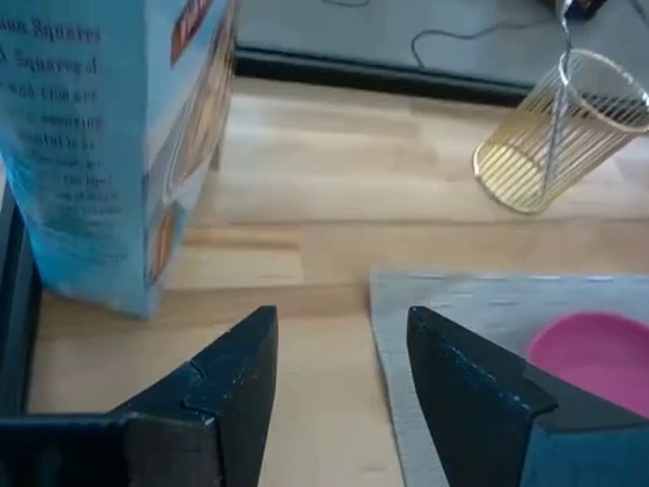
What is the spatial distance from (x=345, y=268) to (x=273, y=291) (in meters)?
0.054

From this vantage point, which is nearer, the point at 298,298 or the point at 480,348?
the point at 480,348

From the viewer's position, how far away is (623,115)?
33.4 cm

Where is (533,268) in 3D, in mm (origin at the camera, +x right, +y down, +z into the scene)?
(166, 20, 356)

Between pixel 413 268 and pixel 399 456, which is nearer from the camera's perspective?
pixel 399 456

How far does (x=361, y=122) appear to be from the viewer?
37.6 centimetres

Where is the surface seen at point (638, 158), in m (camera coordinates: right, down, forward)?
(0.331, -0.089, 0.474)

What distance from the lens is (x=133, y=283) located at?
20.2 cm

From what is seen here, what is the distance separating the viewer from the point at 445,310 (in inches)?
12.23

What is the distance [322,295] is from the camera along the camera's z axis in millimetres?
284

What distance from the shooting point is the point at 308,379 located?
254mm

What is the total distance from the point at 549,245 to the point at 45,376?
373mm

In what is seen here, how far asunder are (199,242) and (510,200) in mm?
261

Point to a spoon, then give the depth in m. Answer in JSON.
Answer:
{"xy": [565, 60], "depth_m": 0.318}

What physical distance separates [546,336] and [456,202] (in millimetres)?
123

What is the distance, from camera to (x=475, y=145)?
40.6 cm

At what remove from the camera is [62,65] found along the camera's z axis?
0.098m

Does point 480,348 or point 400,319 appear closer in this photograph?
point 480,348
